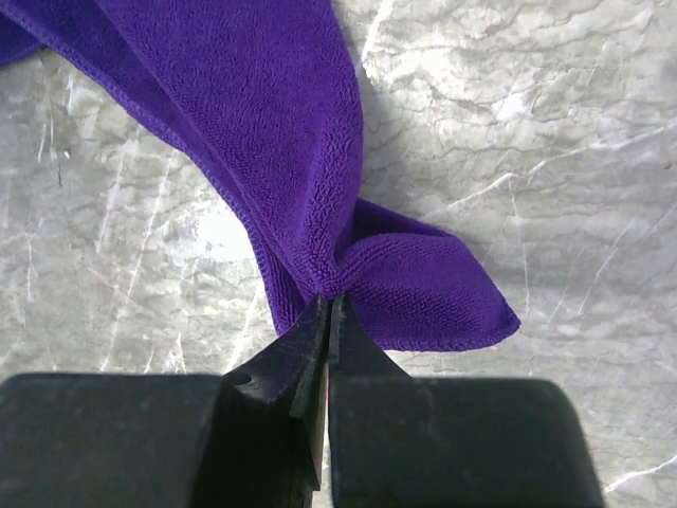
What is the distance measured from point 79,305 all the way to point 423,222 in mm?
233

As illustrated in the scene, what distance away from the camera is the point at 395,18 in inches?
7.10

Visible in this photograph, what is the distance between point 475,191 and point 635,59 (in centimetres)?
7.9

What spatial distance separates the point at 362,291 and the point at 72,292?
220mm

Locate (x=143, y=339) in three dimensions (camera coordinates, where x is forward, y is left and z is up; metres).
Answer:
(0.270, 0.133, -0.057)

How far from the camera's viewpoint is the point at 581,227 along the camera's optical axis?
0.186 m

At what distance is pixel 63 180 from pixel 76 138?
0.029m

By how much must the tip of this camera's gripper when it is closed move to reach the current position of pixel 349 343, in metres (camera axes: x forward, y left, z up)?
(-0.053, -0.006, -0.003)

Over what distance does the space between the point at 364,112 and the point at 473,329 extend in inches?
4.33

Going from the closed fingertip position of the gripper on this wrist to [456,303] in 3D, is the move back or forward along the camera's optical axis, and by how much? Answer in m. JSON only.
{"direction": "forward", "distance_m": 0.024}

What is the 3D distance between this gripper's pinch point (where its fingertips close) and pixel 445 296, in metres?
0.052

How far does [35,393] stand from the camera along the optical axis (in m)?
0.033

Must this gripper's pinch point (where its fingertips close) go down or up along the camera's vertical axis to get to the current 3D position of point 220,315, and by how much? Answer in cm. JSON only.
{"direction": "down", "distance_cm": 2.0}

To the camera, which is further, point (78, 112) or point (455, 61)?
point (78, 112)

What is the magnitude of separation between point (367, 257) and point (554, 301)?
0.100 m

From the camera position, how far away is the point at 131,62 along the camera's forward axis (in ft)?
0.682

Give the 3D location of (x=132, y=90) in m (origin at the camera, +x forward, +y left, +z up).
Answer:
(0.208, 0.108, 0.081)

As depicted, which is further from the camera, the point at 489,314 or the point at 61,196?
the point at 61,196

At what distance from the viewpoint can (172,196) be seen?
0.766 feet

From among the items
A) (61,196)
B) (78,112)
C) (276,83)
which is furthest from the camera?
(61,196)

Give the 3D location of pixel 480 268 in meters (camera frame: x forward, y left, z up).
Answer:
(0.192, -0.062, -0.008)

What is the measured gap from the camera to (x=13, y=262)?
0.279 m

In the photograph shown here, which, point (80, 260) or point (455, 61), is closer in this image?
point (455, 61)

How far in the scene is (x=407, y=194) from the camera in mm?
201

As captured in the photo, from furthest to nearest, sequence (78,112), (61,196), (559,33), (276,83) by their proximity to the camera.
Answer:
(61,196), (78,112), (276,83), (559,33)

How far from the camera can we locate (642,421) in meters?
0.204

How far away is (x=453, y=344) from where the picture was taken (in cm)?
17.8
